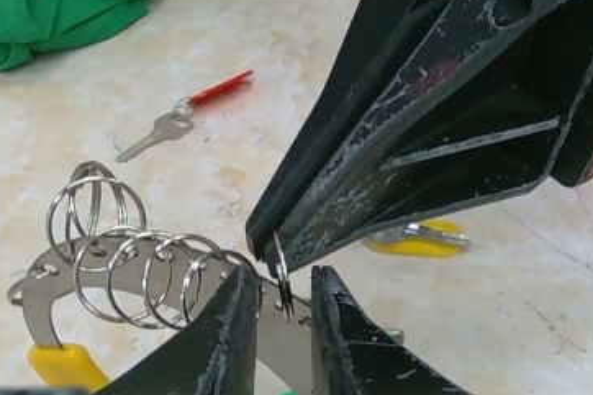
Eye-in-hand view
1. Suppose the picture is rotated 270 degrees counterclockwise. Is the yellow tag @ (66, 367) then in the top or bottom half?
Top
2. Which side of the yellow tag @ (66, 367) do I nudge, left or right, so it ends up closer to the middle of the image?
Left
